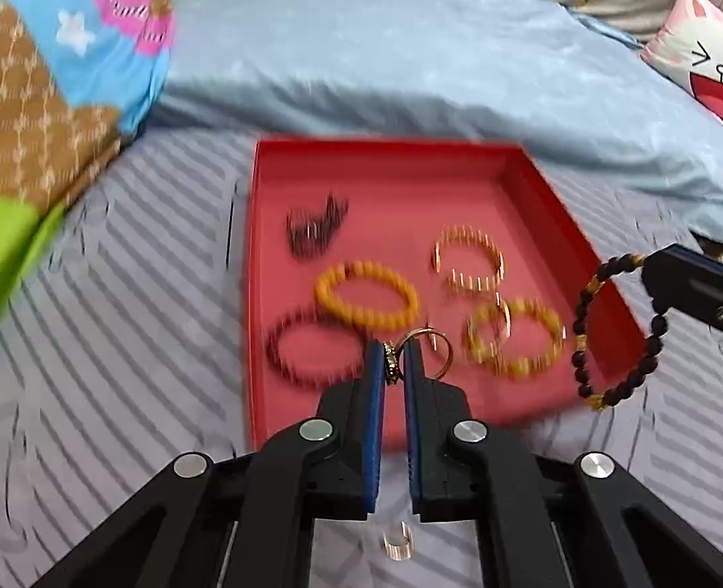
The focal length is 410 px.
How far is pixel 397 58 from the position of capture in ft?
1.54

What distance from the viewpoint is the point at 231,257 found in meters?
0.29

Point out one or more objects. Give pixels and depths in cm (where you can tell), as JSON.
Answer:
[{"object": "small gold ring", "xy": [398, 541]}, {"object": "thin gold ring", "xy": [433, 345]}, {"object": "red tray", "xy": [266, 278], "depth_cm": 28.2}, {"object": "light blue quilt", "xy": [426, 45], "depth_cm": 51.9}, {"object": "white face cushion", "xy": [720, 71], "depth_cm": 65.5}]

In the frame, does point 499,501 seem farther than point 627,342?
No

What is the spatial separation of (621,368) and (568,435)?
0.203ft

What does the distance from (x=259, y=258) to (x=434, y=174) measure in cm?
17.7

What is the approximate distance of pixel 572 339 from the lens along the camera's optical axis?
10.84 inches

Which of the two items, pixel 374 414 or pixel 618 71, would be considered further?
pixel 618 71

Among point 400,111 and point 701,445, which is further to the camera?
point 400,111

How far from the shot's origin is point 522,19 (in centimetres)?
75.3

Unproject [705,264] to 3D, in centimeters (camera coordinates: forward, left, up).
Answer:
(10.3, -11.7, 0.6)

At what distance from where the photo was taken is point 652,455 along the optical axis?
8.73 inches

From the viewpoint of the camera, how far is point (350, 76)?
1.370 feet

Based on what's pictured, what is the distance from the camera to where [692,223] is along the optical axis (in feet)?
1.60

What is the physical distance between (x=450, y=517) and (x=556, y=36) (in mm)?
1005

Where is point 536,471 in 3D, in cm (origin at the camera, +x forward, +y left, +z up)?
(6.6, -3.2, -3.4)

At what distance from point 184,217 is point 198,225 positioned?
1.7cm

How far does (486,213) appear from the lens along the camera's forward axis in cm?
35.1
